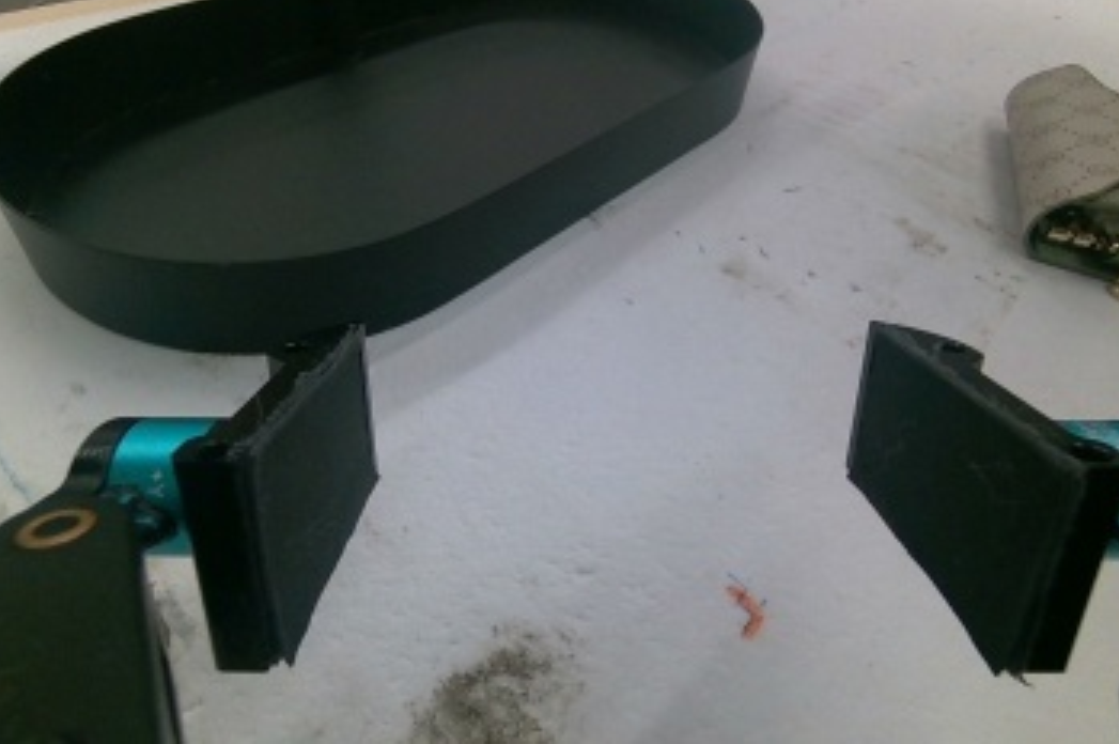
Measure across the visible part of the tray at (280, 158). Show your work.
Actual size ~ 24.5 cm
Edges: (5, 214), (747, 80)
Apparent size = sqrt((747 - 5)**2 + (214 - 80)**2) = 754 px
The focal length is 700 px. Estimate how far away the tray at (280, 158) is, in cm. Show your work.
Distance = focal length * actual size / apparent size = 700 * 24.5 / 754 = 22.7 cm
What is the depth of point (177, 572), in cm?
12.6
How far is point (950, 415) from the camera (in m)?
0.082
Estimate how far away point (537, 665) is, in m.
0.132
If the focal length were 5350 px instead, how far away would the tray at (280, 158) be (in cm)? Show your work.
Distance = focal length * actual size / apparent size = 5350 * 24.5 / 754 = 173.8 cm
